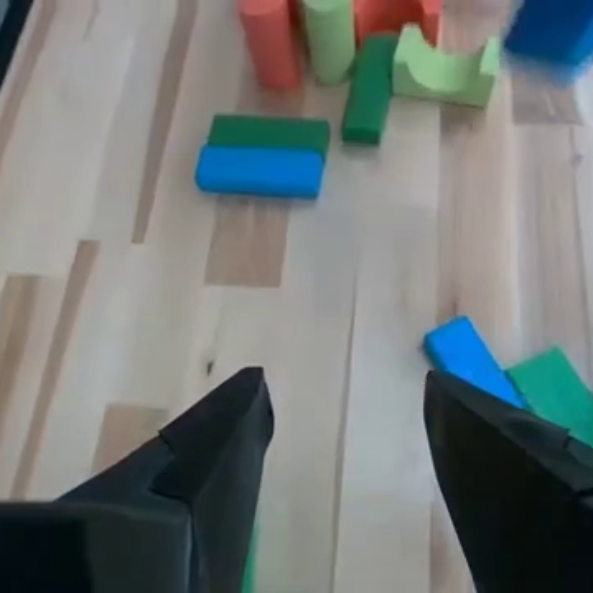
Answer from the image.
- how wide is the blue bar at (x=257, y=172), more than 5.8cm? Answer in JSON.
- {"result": false}
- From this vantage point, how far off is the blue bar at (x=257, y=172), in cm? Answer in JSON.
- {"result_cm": 32.1}
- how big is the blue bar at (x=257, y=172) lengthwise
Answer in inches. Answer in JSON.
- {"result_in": 3.1}
